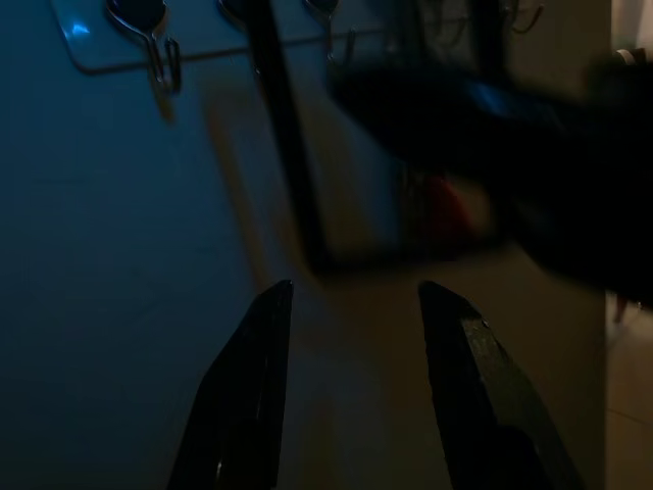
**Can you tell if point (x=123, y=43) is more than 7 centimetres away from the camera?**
yep

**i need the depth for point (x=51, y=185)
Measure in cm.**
approx. 14.5 centimetres

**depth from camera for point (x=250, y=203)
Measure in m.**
approx. 0.190 metres

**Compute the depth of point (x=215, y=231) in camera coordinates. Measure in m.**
approx. 0.184 metres

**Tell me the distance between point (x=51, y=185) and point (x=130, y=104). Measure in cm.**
approx. 4.1 centimetres

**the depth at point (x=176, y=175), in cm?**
approx. 17.0 centimetres

